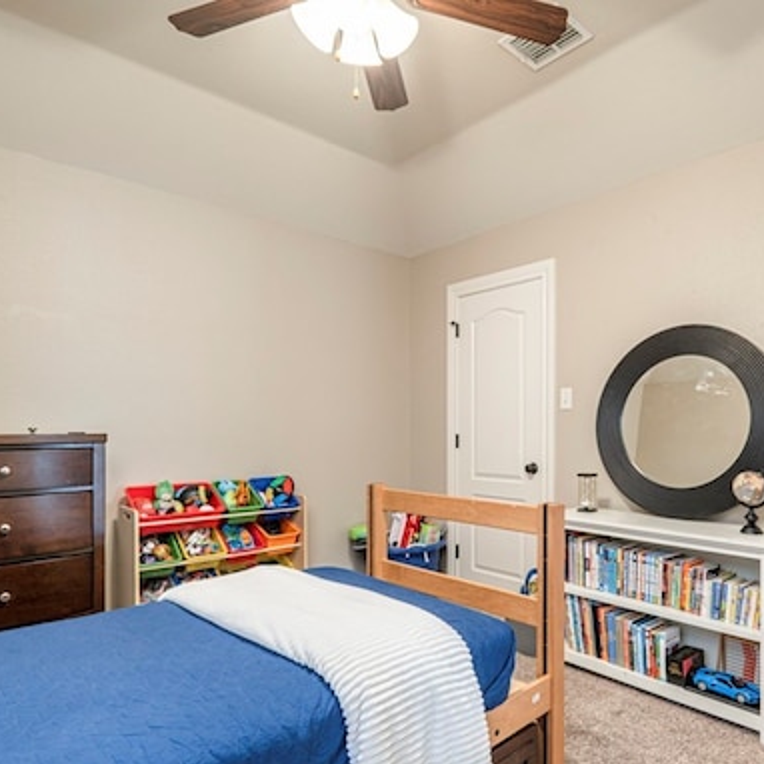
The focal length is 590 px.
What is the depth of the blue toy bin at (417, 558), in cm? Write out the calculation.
Opposite edges: (388, 556), (445, 556)
Physical size ~ 37.0 cm
Size in the image = 445 - 388 = 57 px
Depth = focal length * physical size / size in the image = 590 * 37.0 / 57 = 383.0 cm
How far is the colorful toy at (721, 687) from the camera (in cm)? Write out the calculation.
Opposite edges: (692, 674), (760, 698)
Physical size ~ 28.8 cm
Size in the image = sqrt((760 - 692)**2 + (698 - 674)**2) = 72 px
Depth = focal length * physical size / size in the image = 590 * 28.8 / 72 = 236.0 cm
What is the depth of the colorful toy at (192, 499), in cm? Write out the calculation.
Opposite edges: (174, 497), (214, 497)
Physical size ~ 20.8 cm
Size in the image = 214 - 174 = 40 px
Depth = focal length * physical size / size in the image = 590 * 20.8 / 40 = 306.8 cm
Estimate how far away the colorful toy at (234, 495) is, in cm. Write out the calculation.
Opposite edges: (212, 484), (261, 505)
Physical size ~ 29.2 cm
Size in the image = sqrt((261 - 212)**2 + (505 - 484)**2) = 53 px
Depth = focal length * physical size / size in the image = 590 * 29.2 / 53 = 325.1 cm
